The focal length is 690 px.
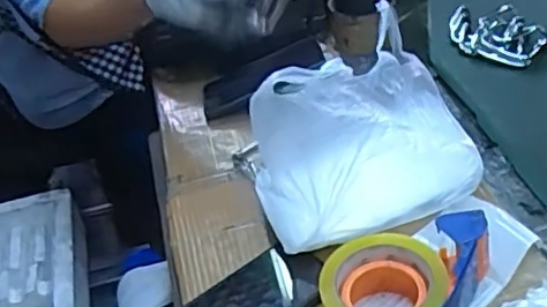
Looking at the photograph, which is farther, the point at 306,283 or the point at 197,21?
the point at 197,21

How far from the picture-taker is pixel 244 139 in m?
0.823

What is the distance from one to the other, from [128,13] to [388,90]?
0.424 meters

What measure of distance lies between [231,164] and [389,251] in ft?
0.862

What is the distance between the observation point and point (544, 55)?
0.860 m

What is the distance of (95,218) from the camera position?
5.951 ft

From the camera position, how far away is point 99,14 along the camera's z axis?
0.919m

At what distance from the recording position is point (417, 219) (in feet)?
2.147

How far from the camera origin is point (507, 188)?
2.264ft

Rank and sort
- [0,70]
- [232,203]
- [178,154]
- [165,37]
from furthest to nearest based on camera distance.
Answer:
[0,70] → [165,37] → [178,154] → [232,203]

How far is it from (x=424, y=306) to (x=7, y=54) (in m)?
0.894

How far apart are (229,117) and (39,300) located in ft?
1.142

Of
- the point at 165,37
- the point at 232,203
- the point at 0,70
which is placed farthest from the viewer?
the point at 0,70

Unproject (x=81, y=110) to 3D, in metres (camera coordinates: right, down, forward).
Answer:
(-0.325, -0.075, 1.229)

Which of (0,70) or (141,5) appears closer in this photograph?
(141,5)

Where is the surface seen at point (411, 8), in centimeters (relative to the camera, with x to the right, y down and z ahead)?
(17.1, -17.9, 83.2)

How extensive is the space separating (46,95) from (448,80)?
27.32 inches

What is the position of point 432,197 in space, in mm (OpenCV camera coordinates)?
(154, 43, 653)

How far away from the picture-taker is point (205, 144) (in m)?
0.836

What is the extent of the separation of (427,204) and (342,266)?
12.6cm

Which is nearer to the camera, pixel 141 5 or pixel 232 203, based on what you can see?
pixel 232 203

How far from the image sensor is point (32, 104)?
122.7cm

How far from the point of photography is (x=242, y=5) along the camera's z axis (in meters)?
0.755
